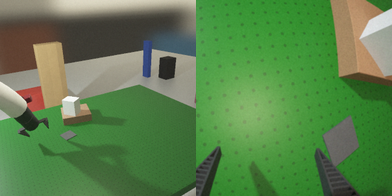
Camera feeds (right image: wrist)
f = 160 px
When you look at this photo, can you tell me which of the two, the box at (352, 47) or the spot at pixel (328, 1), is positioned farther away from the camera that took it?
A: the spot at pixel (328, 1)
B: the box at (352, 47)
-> A
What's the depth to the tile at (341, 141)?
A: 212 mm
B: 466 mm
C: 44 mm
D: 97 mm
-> A
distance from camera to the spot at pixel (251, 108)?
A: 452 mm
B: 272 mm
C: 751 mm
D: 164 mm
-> D
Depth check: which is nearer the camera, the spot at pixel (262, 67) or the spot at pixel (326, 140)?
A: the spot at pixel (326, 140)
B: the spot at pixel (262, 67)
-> B
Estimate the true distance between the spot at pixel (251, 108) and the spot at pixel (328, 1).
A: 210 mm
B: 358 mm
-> A
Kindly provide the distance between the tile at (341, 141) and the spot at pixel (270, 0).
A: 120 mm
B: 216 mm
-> B
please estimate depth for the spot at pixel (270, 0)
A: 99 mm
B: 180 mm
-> B
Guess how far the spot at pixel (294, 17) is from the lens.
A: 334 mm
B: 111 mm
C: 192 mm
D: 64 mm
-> C
